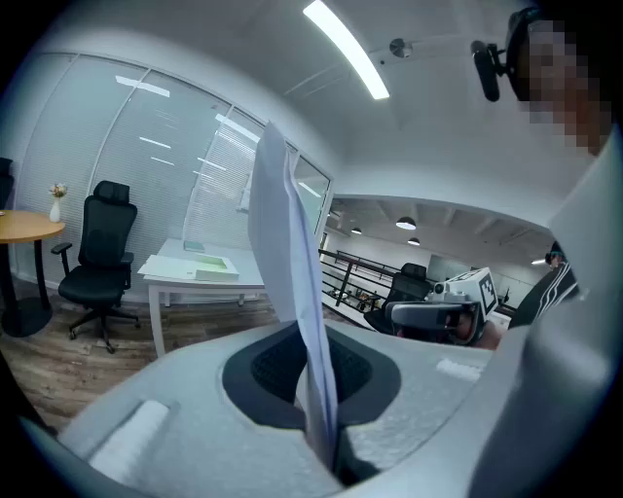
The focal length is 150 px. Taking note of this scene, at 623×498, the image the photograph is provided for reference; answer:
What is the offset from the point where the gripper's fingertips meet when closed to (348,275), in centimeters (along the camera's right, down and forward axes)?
(64.7, 44.4, 242.1)

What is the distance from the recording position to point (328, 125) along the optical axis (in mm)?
2317

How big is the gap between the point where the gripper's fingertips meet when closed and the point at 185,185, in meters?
1.818

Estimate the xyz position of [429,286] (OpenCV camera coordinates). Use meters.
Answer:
(1.488, 0.487, 1.518)

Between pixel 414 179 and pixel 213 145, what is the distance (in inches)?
110.79

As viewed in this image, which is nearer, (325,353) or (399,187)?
(325,353)

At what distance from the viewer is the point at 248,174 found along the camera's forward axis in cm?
163.7

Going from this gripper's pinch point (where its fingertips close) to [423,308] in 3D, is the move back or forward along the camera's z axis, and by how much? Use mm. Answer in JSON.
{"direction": "forward", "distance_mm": 36}

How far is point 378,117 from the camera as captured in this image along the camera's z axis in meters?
2.019

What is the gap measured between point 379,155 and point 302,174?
153.4 cm

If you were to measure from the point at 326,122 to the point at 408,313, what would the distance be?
3242mm

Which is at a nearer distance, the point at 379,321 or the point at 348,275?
the point at 379,321

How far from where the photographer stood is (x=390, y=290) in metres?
1.836

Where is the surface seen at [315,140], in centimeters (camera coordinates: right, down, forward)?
(8.6, -186.7, 222.2)

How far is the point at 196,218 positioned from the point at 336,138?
111.66 inches

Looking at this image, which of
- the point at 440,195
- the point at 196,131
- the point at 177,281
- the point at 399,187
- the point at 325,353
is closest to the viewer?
the point at 325,353

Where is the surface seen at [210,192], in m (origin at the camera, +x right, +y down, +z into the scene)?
(-1.103, -0.615, 1.381)

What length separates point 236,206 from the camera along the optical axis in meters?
1.627

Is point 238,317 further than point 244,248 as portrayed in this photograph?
No

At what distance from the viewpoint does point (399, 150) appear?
2.132 meters

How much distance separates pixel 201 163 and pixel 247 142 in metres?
0.621

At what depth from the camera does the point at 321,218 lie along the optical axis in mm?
2786

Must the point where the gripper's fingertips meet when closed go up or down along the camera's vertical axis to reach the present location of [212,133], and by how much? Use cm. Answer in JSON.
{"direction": "up", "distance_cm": 131.6}

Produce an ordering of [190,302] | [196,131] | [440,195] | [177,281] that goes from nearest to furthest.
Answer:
[177,281], [196,131], [190,302], [440,195]

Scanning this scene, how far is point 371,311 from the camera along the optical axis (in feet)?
5.654

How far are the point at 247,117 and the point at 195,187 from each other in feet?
3.581

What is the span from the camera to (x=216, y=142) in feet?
4.137
